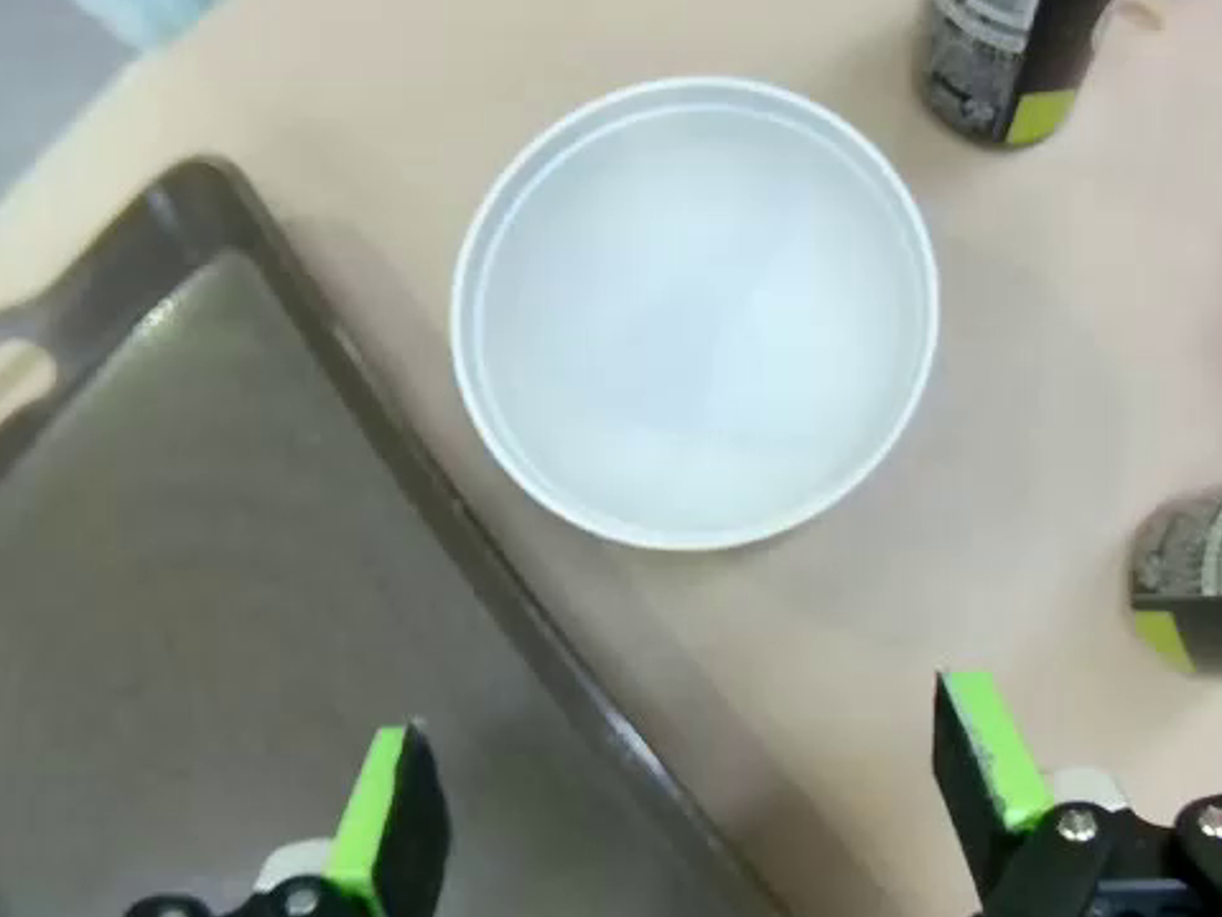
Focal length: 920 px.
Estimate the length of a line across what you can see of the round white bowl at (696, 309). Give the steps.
Actual size ~ 11.2 cm
Edge pixels: (451, 313), (938, 313)
Apparent size = 938 - 451 = 487 px
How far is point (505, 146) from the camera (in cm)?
27.6
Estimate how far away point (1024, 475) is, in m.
0.231
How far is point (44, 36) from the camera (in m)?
1.231
